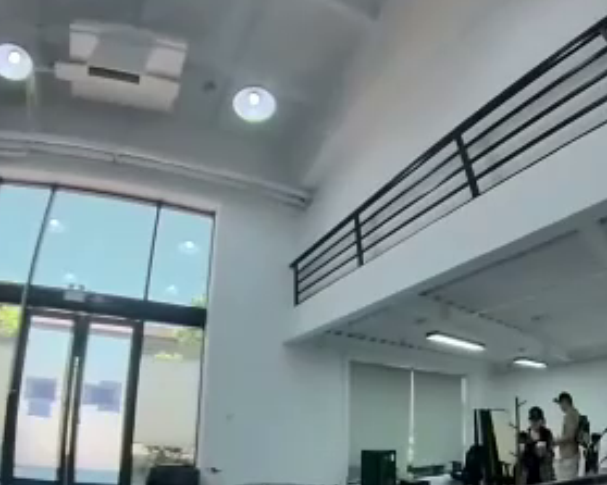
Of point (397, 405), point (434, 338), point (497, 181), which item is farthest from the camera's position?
point (397, 405)

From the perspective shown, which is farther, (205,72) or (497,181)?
(205,72)

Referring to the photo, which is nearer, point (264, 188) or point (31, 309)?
point (31, 309)

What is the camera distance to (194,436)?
134.51 inches

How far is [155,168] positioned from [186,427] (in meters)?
3.528

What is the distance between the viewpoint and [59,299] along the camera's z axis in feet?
11.171

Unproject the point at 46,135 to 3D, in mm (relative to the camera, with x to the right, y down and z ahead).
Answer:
(-3150, -1638, 3702)

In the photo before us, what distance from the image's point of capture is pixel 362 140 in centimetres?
421.8

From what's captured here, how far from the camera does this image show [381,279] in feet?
10.082

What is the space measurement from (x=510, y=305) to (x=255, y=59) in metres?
4.106

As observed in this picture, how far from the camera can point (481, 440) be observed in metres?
5.066

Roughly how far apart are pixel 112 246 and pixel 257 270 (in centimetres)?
203.2

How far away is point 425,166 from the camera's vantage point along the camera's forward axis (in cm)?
321.6

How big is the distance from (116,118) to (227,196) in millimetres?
1959

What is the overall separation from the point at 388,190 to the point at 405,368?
321.7 centimetres

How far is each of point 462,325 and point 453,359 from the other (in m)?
2.355

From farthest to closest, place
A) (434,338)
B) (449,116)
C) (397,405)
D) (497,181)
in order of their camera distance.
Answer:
(397,405) → (434,338) → (449,116) → (497,181)

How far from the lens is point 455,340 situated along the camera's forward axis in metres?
3.898

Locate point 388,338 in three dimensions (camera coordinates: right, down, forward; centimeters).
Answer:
(129.9, 136.0, 483.0)

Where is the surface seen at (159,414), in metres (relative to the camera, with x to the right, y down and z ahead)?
(-1.735, 2.013, 3.357)

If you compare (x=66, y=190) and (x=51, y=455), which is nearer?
(x=51, y=455)

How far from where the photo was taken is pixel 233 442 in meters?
3.426

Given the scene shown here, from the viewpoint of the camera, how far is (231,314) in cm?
422.5
